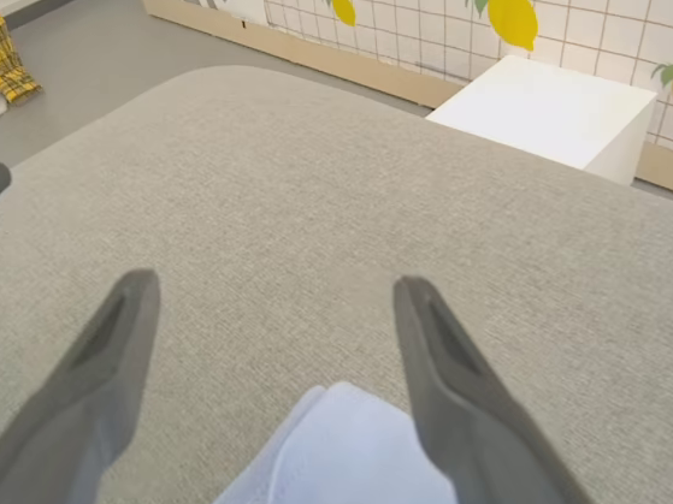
**Question:** Next, the distance between point [651, 411] and point [604, 451]. I need it in cm.
**Answer:** 2.9 cm

**Question:** I need to know if point [651, 411] is closer than 55 cm to the camera. Return a boolean.
**Answer:** true

**Question:** What's the range from the camera to point [72, 391]? I need it in cm.
**Answer:** 7.8 cm

**Question:** Estimate the camera's range to point [129, 196]. I need it in cm.
**Answer:** 42.1 cm

